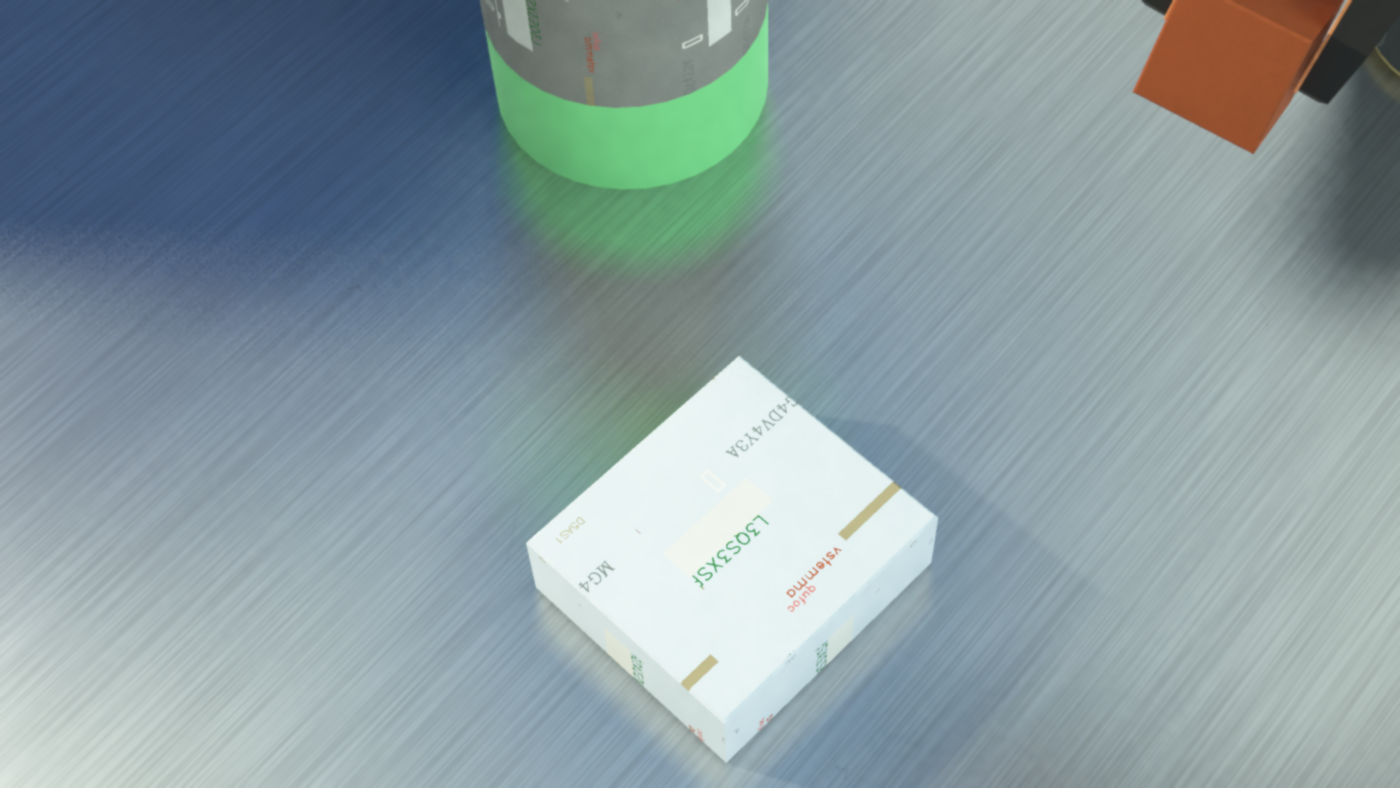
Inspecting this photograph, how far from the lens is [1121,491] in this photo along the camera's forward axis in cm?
57.3

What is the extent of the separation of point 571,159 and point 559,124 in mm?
16

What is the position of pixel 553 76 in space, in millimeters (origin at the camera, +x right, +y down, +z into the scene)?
(-43, -93, 594)

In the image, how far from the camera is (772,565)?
532mm

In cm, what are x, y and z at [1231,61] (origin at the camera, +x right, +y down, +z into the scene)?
(9.5, -5.9, 36.0)

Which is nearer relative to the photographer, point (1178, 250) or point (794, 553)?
point (794, 553)

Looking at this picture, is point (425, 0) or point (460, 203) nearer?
point (460, 203)

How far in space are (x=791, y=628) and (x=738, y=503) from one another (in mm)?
39

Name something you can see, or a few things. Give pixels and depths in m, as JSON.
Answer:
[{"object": "box", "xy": [732, 555], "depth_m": 0.534}]

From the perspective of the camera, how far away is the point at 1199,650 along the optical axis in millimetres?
547

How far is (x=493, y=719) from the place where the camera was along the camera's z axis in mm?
542

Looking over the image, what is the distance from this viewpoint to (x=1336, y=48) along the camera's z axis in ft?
1.167

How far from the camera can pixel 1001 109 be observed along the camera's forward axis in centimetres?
64.5

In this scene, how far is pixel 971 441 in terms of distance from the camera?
582mm

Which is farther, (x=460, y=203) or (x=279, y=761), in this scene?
(x=460, y=203)

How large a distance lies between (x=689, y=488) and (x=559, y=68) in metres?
0.134

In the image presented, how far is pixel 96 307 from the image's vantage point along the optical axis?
615mm

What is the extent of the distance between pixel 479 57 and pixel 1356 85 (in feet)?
0.928
